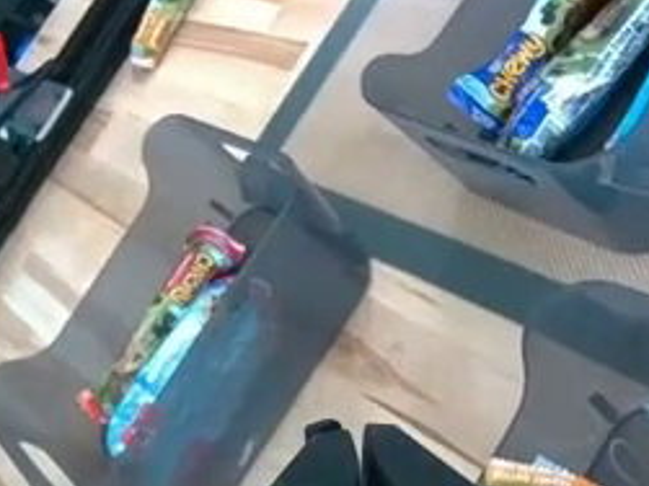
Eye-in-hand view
From the lens, the surface at <303, 156> is about 514 millimetres away.
The depth of the surface at <270, 355> exceeds that of the surface at <619, 151> by 106 millimetres.
Looking through the camera, the surface at <412, 484> is about 85 millimetres away.
The distance between the lens and the surface at <140, 308> is 485 millimetres.
The surface at <430, 177> lies at roughly 447 millimetres from the camera.
The estimated distance from the surface at <303, 156> to the surface at <588, 295> is 210 millimetres.
The surface at <412, 484> and the surface at <140, 308> sit about 416 millimetres from each other.
The scene depth at the surface at <588, 295> is 362 millimetres.
